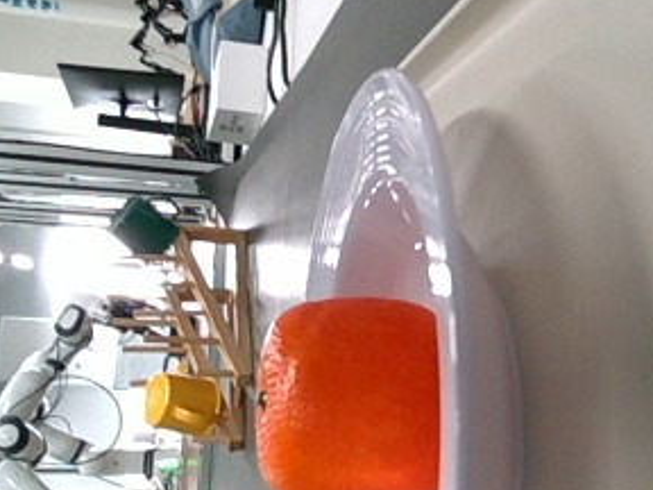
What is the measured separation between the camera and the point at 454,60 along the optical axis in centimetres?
29.5

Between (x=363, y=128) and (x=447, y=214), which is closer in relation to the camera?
(x=447, y=214)

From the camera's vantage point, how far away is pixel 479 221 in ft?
0.842

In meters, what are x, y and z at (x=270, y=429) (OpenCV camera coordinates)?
(-0.015, 0.052, 0.249)

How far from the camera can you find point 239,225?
125.1cm

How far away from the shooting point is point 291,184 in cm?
74.9

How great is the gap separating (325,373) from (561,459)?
2.96 inches

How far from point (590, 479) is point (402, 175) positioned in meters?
0.105

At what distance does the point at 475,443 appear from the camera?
0.593 ft

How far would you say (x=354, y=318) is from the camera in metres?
0.252

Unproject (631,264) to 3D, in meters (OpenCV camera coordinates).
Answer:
(0.060, 0.004, 0.165)

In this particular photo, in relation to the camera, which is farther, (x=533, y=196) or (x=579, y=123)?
(x=533, y=196)

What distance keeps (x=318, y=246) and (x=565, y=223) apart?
163 mm

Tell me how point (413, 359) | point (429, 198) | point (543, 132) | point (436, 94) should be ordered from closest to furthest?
1. point (429, 198)
2. point (543, 132)
3. point (413, 359)
4. point (436, 94)

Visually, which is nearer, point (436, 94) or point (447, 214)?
point (447, 214)

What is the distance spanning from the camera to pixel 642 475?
0.506 ft

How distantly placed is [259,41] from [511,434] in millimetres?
1067

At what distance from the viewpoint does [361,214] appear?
30.5cm

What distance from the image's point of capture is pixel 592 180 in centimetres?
18.5

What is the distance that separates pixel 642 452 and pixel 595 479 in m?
0.020

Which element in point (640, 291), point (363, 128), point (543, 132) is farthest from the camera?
point (363, 128)

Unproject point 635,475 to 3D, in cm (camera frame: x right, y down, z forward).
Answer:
(5.8, 4.3, 15.7)

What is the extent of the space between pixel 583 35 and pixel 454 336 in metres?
0.081
